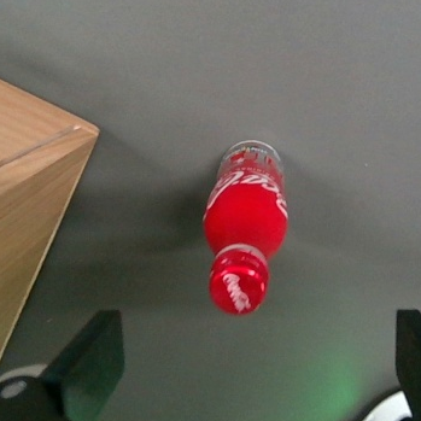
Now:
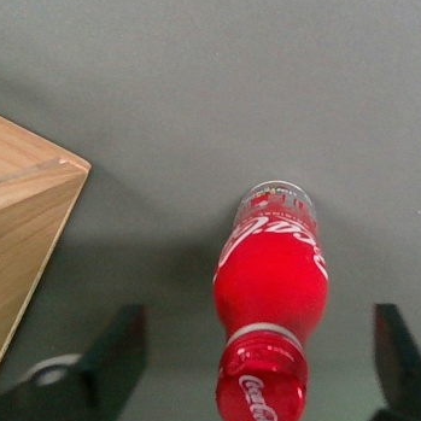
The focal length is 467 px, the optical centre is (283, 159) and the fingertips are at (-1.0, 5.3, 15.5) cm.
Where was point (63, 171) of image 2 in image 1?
[78, 136]
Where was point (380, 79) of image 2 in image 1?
[335, 58]
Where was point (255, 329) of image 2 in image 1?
[233, 248]
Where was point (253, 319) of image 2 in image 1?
[233, 242]
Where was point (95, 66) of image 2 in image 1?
[99, 47]
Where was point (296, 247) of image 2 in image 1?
[263, 195]
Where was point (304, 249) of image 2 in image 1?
[269, 195]
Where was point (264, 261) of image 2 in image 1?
[240, 205]
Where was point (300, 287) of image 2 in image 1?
[266, 222]
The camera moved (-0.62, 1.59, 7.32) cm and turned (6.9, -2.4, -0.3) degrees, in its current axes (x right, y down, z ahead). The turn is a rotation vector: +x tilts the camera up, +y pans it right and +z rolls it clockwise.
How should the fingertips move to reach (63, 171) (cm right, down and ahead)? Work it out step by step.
Same point in image 1: (78, 136)
Lens distortion: small
Without the rotation = (78, 136) rotated by (-6.9, 2.4, 0.3) degrees = (101, 191)
Disparity in x = 101 - 63 = 38 px
Pixels from centre = 101 - 283 = -182 px
Depth = (focal length · move right - pixels from centre · move ahead) / disparity = (467 · (-0.62) - (-182) · 7.32) / 38 = (-289.54 - (-1332.24)) / 38 = 1042.7 / 38 = 27.4 cm
Right of the camera = (x - centre x) · depth / focal length = (63 - 283) · 27.4 / 467 = -12.9 cm
Down from the camera = (y - centre y) · depth / focal length = (171 - 159) · 27.4 / 467 = 0.7 cm
From the fingertips = (right, down, depth) - fingertips = (-12.9, 0.7, 27.4) - (-1.0, 5.3, 15.5) = (-11.9, -4.6, 11.9) cm
Between the fingers? no
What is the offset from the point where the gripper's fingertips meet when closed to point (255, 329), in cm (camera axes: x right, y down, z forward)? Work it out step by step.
Same point in image 1: (233, 248)
Lens distortion: small, but the parallax is too slight for a reliable depth
Estimated depth ≈ 15.1 cm
Right of the camera = (x - centre x) · depth / focal length = (255 - 283) · 15.1 / 467 = -0.9 cm
Down from the camera = (y - centre y) · depth / focal length = (329 - 159) · 15.1 / 467 = 5.5 cm
From the fingertips = (right, down, depth) - fingertips = (-0.9, 5.5, 15.1) - (-1.0, 5.3, 15.5) = (0.1, 0.2, -0.4) cm
Between the fingers? yes
